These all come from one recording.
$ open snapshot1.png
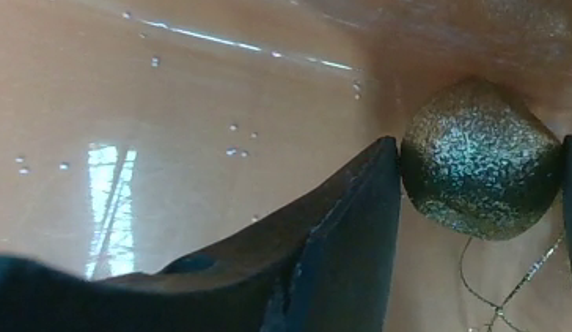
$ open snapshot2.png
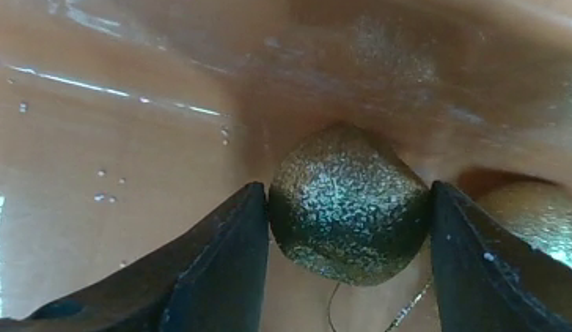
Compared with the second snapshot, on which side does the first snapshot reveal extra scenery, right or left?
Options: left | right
left
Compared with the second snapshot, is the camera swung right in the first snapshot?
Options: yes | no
no
